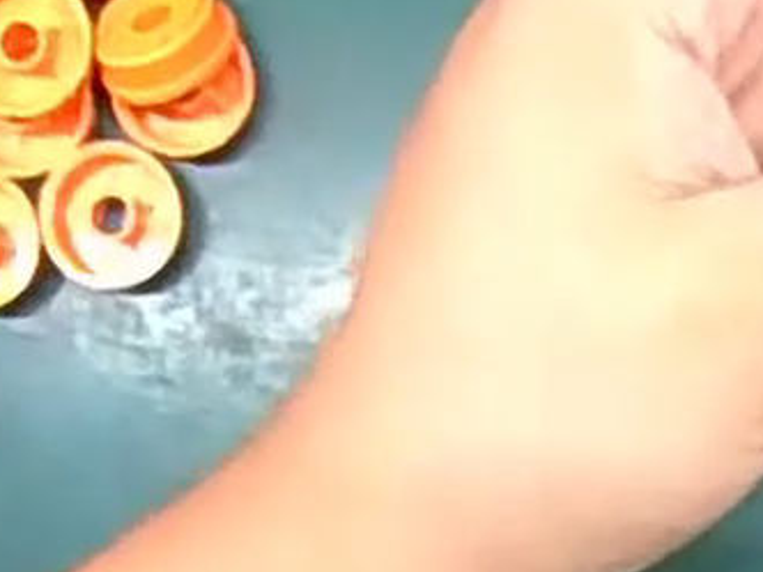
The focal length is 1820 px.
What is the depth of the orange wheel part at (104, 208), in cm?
33.3
